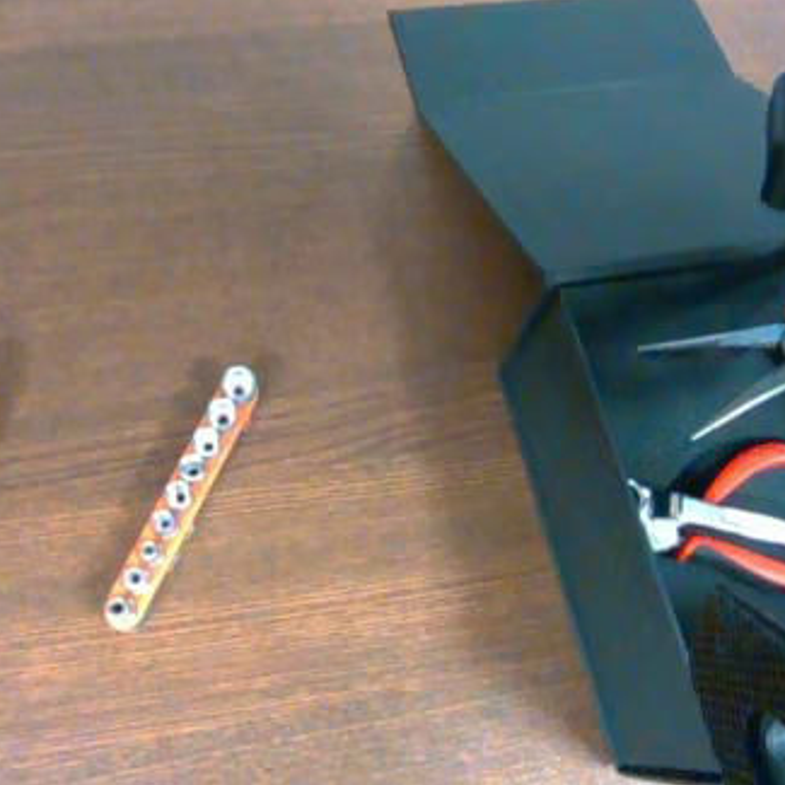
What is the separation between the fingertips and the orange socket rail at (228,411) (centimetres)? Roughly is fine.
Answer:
25
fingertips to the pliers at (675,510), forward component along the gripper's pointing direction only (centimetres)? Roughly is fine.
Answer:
21
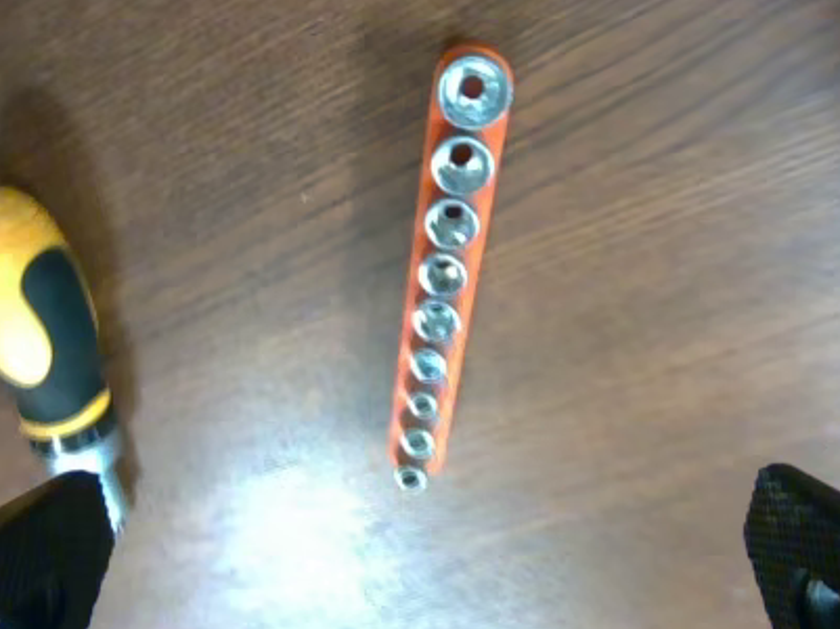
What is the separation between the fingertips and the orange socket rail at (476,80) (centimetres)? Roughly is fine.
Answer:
9
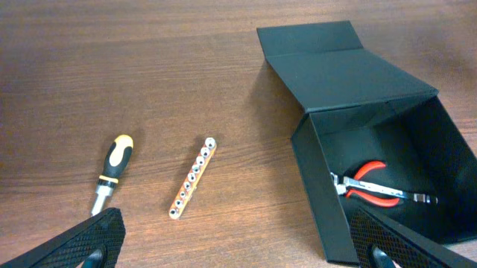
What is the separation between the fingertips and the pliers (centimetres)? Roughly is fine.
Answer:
30
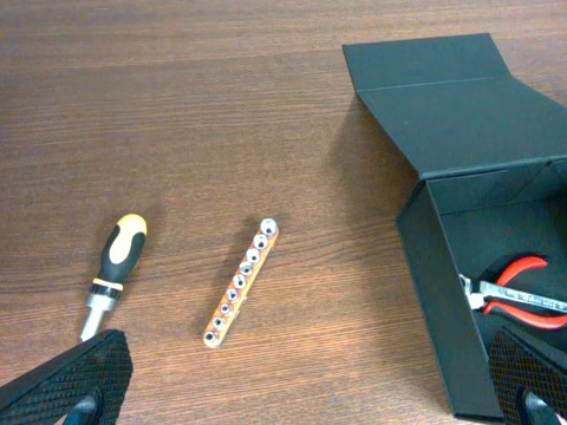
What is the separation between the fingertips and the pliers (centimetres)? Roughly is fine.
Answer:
30
